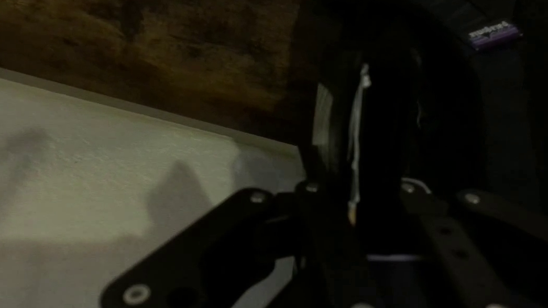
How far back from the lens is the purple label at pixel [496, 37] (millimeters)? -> 259 millimeters
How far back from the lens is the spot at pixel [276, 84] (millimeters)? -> 490 millimeters
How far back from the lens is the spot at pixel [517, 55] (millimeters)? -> 257 millimeters
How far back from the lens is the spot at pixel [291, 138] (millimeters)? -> 525 millimeters
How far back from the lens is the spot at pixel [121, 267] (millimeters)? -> 325 millimeters
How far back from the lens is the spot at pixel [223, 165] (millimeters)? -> 476 millimeters
